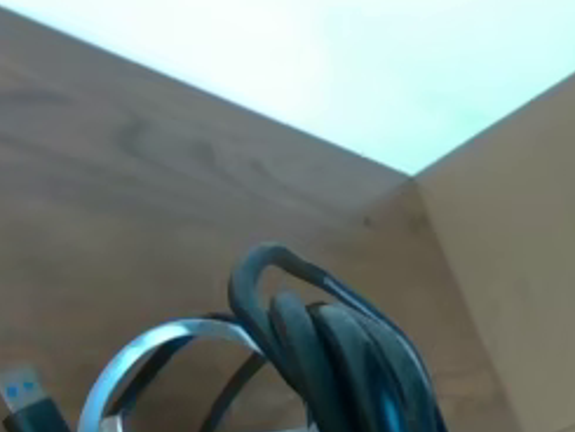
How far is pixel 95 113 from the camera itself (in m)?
0.618

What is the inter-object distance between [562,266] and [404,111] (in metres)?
0.284

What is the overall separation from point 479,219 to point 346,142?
0.225 m

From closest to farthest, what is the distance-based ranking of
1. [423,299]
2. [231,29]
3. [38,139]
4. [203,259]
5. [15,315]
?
[15,315]
[38,139]
[203,259]
[231,29]
[423,299]

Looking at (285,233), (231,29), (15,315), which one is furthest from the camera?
(285,233)

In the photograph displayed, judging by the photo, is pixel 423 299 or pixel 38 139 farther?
pixel 423 299

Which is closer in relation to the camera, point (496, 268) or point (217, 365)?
point (217, 365)

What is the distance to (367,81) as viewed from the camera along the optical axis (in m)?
0.835

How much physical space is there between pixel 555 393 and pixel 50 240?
67.0 cm

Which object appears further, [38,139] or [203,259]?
[203,259]

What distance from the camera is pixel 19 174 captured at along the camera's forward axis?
1.723 feet

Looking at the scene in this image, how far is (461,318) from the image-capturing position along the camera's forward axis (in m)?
0.988

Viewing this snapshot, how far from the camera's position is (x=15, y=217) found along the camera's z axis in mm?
503

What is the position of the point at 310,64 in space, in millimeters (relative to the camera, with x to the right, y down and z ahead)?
(27, -148, 776)

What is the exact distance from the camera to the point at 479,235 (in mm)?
1019

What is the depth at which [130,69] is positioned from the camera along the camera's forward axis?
685 mm

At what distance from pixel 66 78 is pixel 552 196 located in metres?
0.618

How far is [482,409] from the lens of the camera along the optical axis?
2.912 ft

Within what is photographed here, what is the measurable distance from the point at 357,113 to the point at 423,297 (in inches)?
9.19

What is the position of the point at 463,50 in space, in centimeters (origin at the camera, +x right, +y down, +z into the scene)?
(19.6, -18.3, 84.0)

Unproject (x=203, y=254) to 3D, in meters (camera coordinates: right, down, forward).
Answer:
(-0.063, 0.032, 0.628)

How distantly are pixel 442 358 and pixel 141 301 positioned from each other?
0.446 m

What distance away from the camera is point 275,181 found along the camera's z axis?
0.785 meters
